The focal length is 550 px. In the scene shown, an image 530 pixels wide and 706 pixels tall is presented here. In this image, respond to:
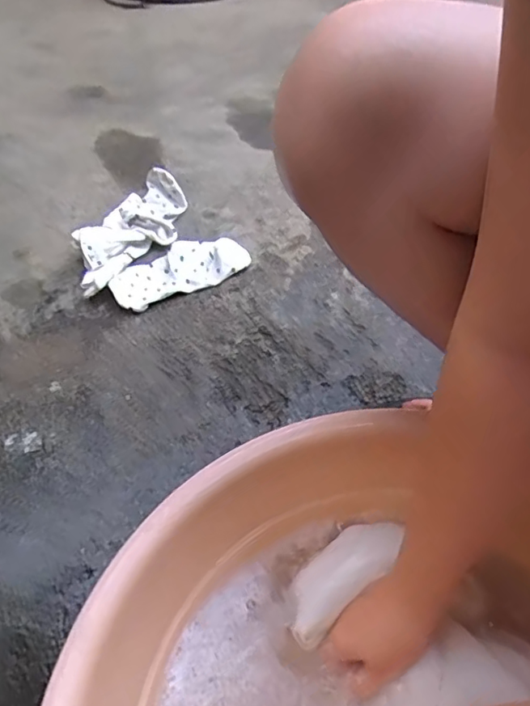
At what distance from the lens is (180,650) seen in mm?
437

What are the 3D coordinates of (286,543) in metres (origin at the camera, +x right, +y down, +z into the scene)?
(0.020, 0.171, 0.498)

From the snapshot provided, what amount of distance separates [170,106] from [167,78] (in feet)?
0.44

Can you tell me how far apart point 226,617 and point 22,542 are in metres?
0.24

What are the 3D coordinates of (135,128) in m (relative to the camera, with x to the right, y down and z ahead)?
(-0.261, -0.453, 1.100)

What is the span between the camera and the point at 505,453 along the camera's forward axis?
12.69 inches

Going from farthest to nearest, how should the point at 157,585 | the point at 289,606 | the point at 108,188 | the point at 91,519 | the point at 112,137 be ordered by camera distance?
the point at 112,137
the point at 108,188
the point at 91,519
the point at 289,606
the point at 157,585

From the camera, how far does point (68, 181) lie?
100.0cm

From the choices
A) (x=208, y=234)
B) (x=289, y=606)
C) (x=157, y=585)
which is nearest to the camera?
(x=157, y=585)

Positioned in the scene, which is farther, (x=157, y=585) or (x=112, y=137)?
(x=112, y=137)

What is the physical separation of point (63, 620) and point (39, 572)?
0.05 m

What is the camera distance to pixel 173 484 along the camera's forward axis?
597mm

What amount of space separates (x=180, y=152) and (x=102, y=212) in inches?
7.50

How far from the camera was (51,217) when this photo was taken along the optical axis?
2.992ft

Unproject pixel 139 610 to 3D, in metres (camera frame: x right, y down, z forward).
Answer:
(-0.090, 0.184, 0.400)

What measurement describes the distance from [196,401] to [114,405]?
98 millimetres

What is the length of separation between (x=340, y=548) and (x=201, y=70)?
3.823ft

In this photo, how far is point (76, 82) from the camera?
48.85 inches

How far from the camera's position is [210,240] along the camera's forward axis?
81.3 centimetres

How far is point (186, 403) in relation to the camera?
2.138ft

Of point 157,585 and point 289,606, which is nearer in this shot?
point 157,585

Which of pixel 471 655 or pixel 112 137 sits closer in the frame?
pixel 471 655

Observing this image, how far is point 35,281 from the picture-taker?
0.81 meters
